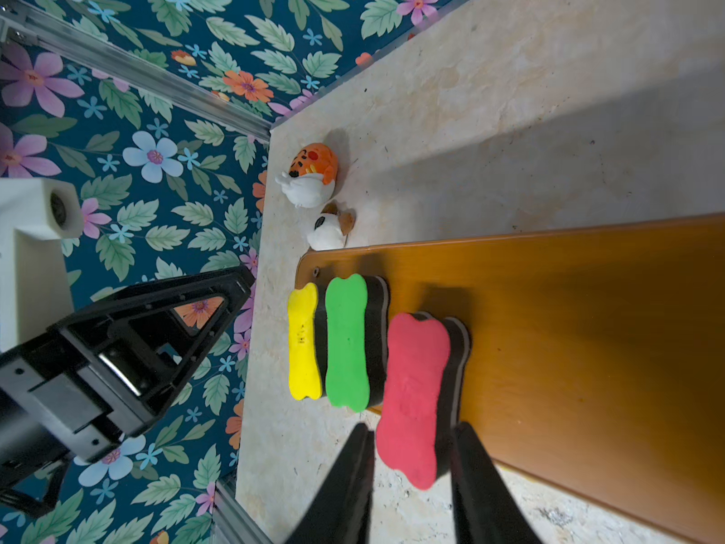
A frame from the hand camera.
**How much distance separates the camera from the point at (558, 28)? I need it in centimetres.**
Depth: 25.6 cm.

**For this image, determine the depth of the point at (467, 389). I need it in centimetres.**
It's about 14.1 cm away.

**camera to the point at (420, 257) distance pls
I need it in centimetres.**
Around 16.9 cm.

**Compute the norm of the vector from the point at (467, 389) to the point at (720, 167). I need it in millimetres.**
About 222 mm apart.

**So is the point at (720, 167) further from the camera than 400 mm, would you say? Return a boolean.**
False

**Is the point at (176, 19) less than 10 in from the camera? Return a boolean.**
False

